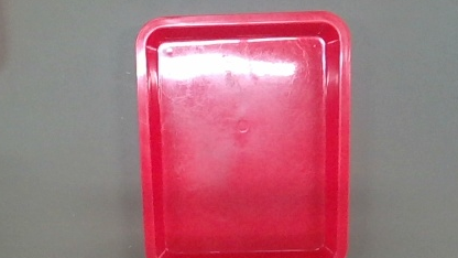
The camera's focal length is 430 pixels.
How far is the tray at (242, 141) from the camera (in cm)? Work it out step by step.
True size ≈ 26.3 cm
Opposite edges: (140, 147), (349, 142)
Size in pixels = √((349 - 140)² + (147 - 142)²) = 209 px
Distance = focal length × true size / size in pixels = 430 × 26.3 / 209 = 54.1 cm
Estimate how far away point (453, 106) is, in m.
0.55
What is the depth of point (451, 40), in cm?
53.8
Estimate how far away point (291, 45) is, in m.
0.55
